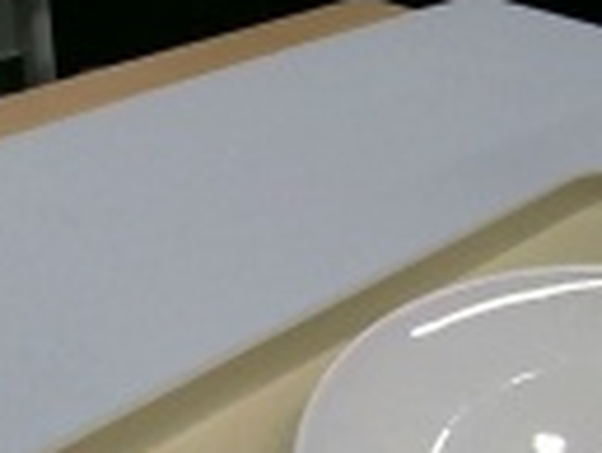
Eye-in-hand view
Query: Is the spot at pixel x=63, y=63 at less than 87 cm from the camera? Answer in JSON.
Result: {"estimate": false}
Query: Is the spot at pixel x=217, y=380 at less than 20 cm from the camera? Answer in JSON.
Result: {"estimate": false}
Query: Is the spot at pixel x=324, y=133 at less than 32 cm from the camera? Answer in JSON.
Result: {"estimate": false}
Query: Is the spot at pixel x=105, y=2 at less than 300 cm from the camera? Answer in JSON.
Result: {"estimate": true}
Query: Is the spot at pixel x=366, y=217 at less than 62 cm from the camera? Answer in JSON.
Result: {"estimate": true}
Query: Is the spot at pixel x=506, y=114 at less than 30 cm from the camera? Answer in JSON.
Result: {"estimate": false}
